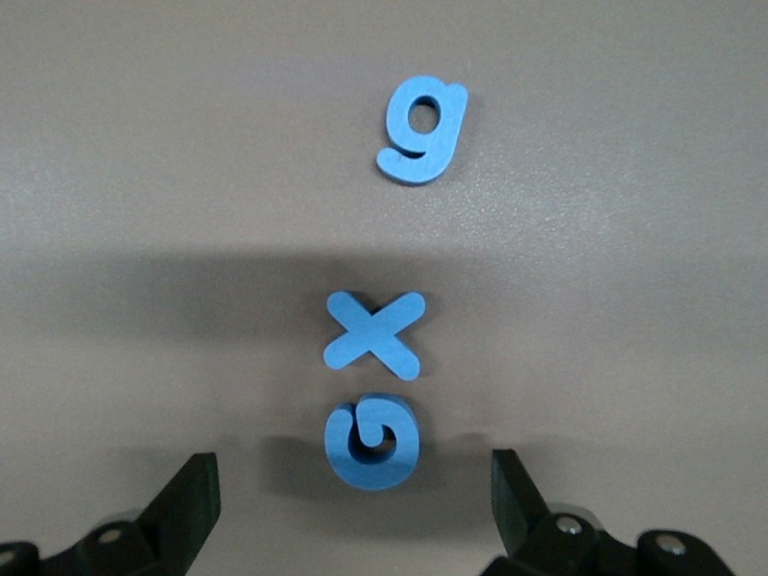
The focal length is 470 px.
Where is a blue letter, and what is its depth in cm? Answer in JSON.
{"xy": [423, 156], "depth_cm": 14.3}
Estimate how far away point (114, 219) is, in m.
0.155
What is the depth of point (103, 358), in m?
0.159
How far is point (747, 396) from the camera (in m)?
0.152
